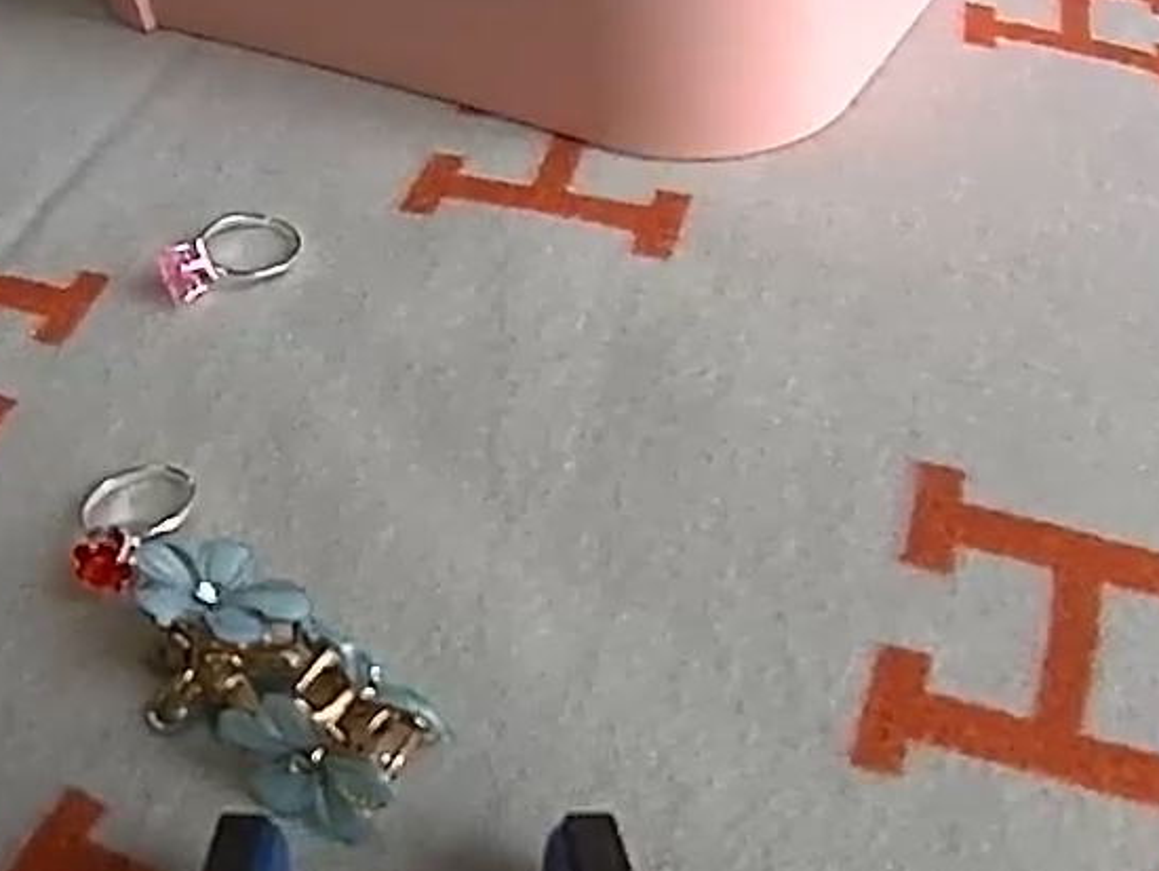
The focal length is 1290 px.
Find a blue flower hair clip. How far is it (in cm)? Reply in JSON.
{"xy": [272, 690], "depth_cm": 14.1}
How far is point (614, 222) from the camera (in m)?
0.193
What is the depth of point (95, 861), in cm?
14.1
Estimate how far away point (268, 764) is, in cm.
14.4
